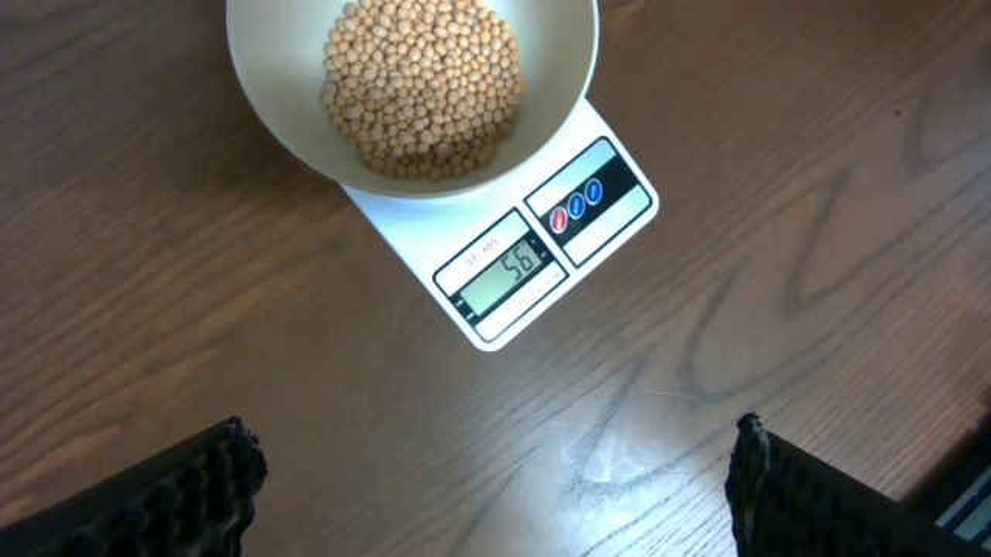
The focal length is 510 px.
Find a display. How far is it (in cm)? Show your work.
Location: (517, 263)
Edge pixels: (469, 303), (533, 250)
Size in the image = sqrt((533 - 469)**2 + (303 - 250)**2) = 83 px
True size ~ 5.1 cm
Depth = focal length * true size / size in the image = 510 * 5.1 / 83 = 31.3 cm
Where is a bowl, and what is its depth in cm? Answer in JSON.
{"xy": [276, 28], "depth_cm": 24.8}
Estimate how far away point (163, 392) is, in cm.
30.4
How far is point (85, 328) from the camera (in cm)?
30.2
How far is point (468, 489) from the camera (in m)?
0.316
